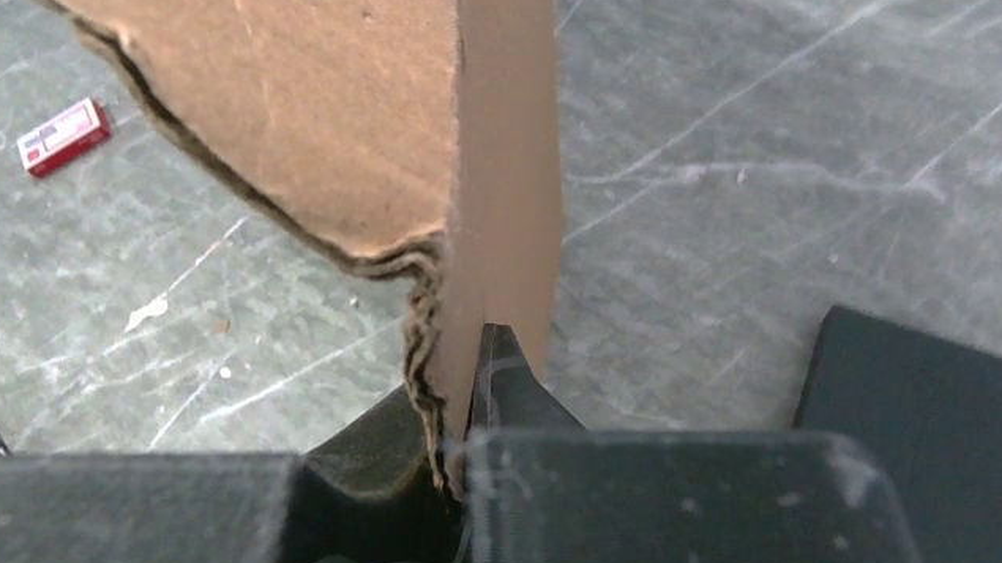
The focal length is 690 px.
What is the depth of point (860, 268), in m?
0.403
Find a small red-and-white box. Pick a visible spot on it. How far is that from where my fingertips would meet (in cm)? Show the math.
Where the fingertips would meet: pixel (482, 340), depth ~ 14.9 cm
Small red-and-white box: pixel (76, 130), depth ~ 55.0 cm
Forward = object depth - fingertip depth = 55.0 - 14.9 = 40.1 cm
Right of the fingertips ~ -34.5 cm
Down from the fingertips ~ -11.9 cm
Straight-line distance = sqrt(forward**2 + right**2 + down**2) = sqrt(40.1**2 + (-34.5)**2 + (-11.9)**2) = 54.2 cm
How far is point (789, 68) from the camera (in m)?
0.474
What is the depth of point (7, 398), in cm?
46.6
